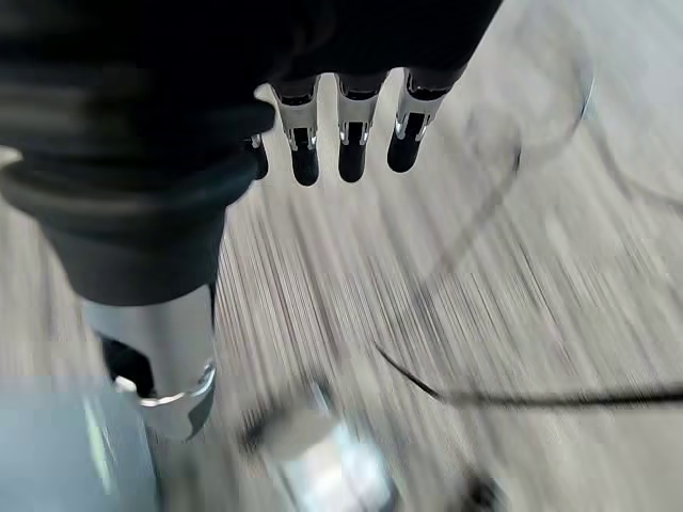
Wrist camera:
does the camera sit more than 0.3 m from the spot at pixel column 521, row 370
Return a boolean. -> true
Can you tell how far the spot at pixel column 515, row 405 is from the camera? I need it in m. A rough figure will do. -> 0.58
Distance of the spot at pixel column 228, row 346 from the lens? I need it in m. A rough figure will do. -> 0.58
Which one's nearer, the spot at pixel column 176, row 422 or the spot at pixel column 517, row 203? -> spot at pixel column 176, row 422
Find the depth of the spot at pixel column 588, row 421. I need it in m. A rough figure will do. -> 0.58
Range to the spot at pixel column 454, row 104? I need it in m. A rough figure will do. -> 0.73
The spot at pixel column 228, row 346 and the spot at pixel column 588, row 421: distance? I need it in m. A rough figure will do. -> 0.63
